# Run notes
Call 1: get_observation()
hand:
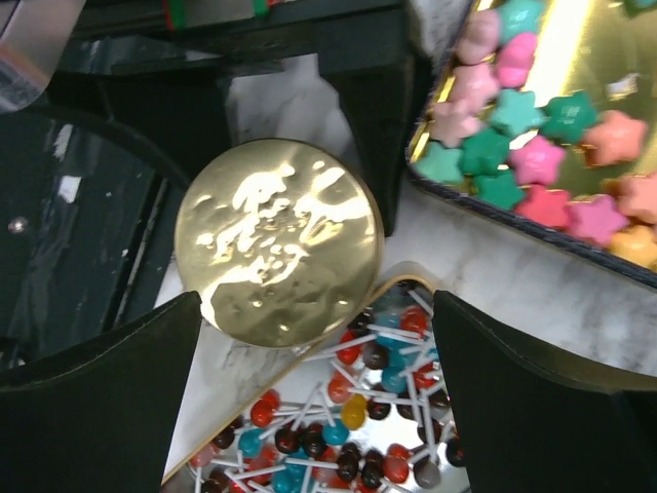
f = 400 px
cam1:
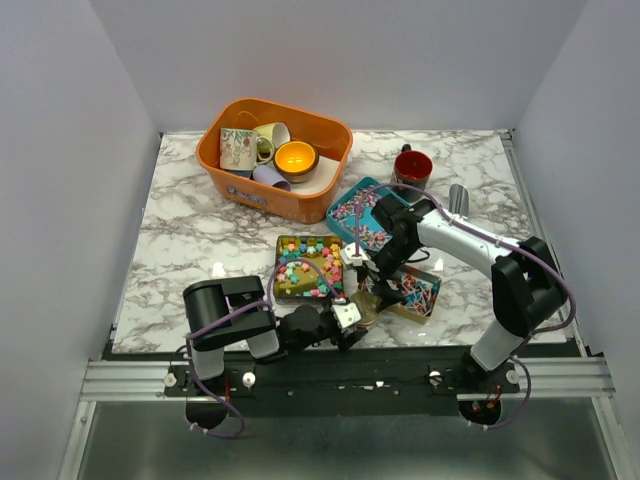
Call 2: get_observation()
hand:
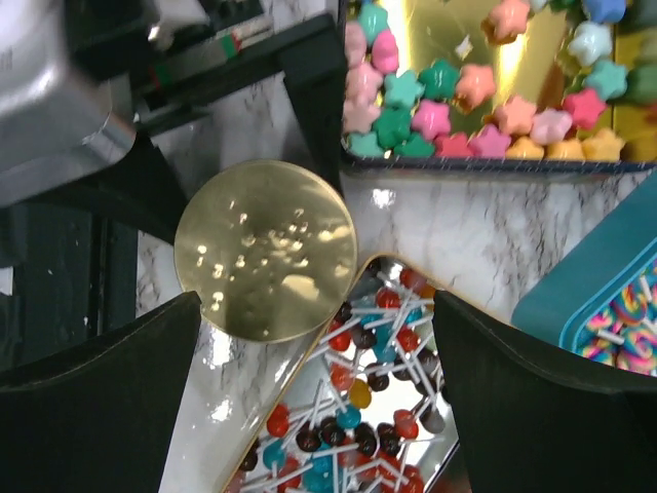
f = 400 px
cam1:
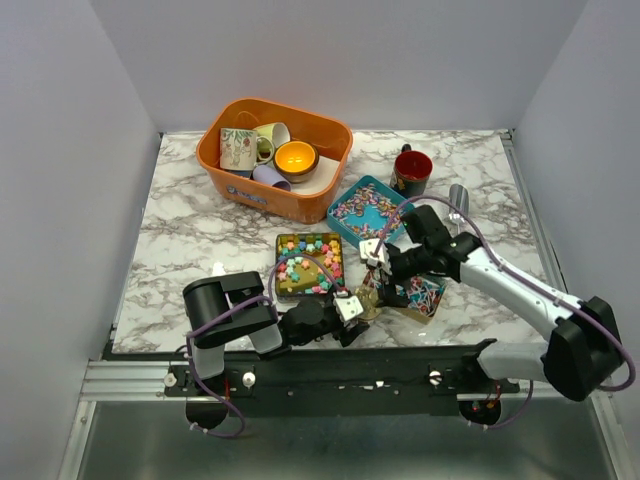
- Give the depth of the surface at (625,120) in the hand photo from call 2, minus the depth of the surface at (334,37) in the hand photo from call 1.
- 14cm.
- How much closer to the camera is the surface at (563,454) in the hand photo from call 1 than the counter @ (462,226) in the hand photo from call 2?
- 18cm.
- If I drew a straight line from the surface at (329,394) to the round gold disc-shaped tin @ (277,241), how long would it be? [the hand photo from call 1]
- 11cm.
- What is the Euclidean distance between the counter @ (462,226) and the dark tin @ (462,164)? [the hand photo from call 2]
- 6cm.
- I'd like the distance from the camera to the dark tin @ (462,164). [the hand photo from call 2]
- 20cm.
